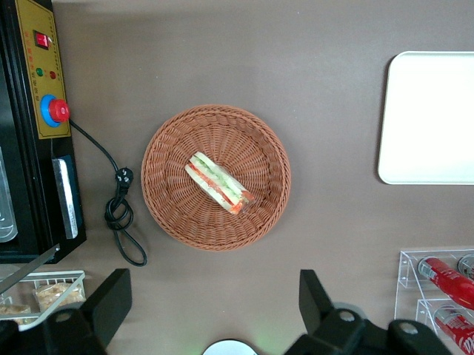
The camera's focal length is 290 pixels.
Which one is physically more compact, the reddish-brown woven basket near <171, 214> or the sandwich?
A: the sandwich B: the reddish-brown woven basket
A

Toward the sandwich near <218, 183>, how far does the reddish-brown woven basket near <171, 214> need to go in each camera direction: left/right, up/down, forward/back?
A: left: 10.4 centimetres, then down: 6.6 centimetres, then back: 7.8 centimetres B: left: 10.4 centimetres, then up: 6.6 centimetres, then back: 7.8 centimetres C: right: 10.4 centimetres, then up: 6.6 centimetres, then back: 7.8 centimetres D: right: 10.4 centimetres, then down: 6.6 centimetres, then back: 7.8 centimetres
C

